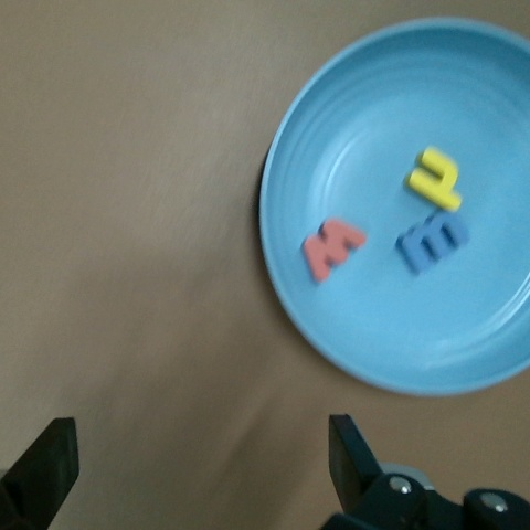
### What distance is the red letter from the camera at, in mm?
Around 238 millimetres.

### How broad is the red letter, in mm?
Probably around 22 millimetres.

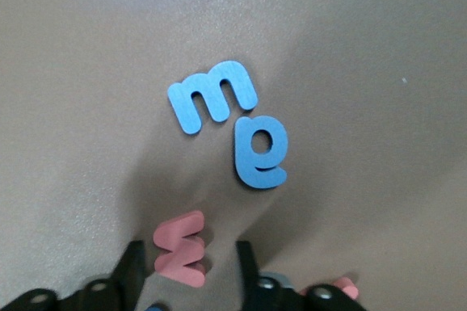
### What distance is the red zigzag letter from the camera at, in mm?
Around 151 millimetres.

